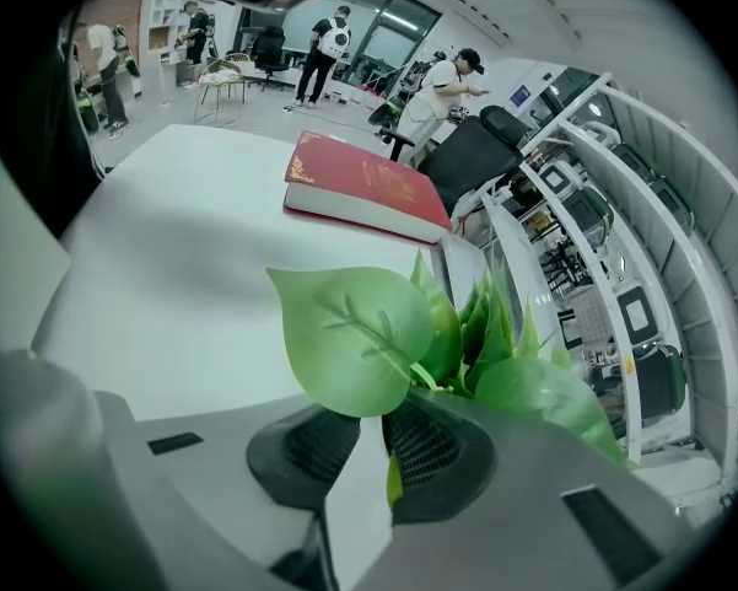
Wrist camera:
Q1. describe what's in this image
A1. A fisheye view over a gripper shows green leaves in front of a white table with a thick book on it, with shelving on the right and several people standing in the room behind.

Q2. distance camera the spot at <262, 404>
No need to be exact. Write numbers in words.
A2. One hundred forty-one millimetres

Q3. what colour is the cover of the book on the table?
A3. Red with gold decoration

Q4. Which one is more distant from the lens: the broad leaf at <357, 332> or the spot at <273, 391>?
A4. The spot at <273, 391>

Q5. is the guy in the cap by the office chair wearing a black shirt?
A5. No, his shirt is white or a very light colour.

